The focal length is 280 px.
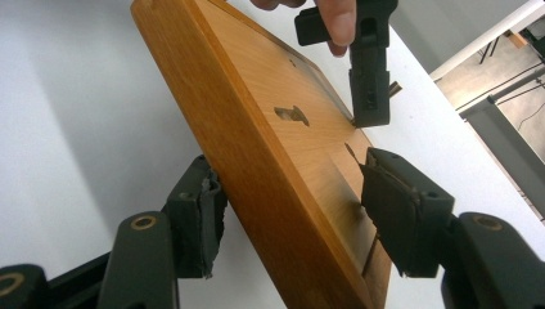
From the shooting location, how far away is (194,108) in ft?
0.264

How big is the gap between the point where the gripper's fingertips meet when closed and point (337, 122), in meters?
0.087

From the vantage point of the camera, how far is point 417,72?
0.391 m

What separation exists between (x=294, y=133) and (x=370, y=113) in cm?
11.9

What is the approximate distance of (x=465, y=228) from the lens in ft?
0.201

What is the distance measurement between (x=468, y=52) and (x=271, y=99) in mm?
1940

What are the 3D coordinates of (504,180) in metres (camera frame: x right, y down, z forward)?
(0.311, 0.036, 0.370)

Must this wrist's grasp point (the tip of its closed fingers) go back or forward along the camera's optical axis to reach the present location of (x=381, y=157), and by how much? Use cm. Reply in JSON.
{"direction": "back", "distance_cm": 1.9}

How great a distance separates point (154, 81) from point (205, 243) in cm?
13.3

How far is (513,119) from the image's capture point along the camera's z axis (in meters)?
2.630

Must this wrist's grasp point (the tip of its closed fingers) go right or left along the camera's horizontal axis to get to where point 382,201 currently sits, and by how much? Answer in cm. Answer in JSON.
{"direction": "right", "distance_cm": 2.5}

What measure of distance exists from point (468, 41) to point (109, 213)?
1741 millimetres

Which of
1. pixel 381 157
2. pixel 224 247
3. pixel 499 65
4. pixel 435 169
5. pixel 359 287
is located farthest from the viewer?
pixel 499 65

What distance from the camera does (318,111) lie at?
0.163m

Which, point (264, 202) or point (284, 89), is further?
point (284, 89)

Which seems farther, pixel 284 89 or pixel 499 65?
pixel 499 65

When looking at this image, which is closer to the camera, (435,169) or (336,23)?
(336,23)

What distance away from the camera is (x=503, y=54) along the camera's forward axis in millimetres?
3845

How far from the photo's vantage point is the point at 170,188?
147 mm

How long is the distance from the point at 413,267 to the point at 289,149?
4.4cm

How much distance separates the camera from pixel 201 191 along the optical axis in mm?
71

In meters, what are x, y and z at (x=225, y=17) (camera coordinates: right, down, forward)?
(-0.017, -0.049, 0.100)

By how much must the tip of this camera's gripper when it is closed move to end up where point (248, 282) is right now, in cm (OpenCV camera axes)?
(-2.1, 6.0, 3.3)

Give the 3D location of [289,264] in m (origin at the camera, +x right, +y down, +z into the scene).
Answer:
(0.005, 0.028, 0.072)

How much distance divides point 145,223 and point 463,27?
1755 mm

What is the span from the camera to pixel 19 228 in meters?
0.109

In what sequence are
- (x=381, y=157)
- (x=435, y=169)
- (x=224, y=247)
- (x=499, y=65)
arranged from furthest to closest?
(x=499, y=65) > (x=435, y=169) > (x=224, y=247) > (x=381, y=157)
